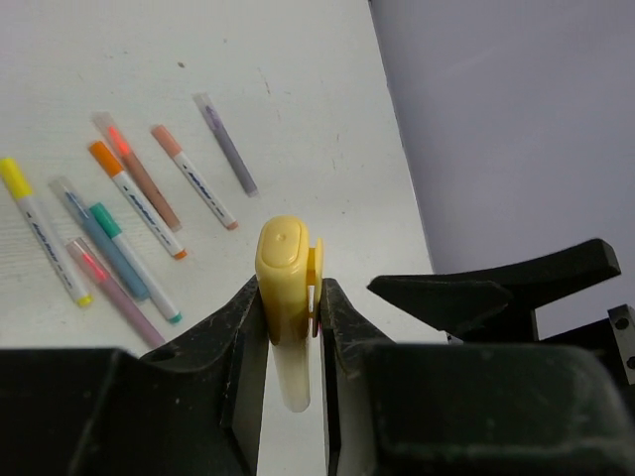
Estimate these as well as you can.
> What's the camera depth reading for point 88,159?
approximately 33 centimeters
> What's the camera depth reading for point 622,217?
approximately 53 centimeters
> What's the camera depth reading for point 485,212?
approximately 65 centimeters
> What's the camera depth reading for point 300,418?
approximately 43 centimeters
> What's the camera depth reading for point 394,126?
approximately 66 centimeters
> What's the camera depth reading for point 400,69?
approximately 71 centimeters
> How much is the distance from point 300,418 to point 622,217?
approximately 51 centimeters
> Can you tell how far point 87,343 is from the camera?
approximately 31 centimeters
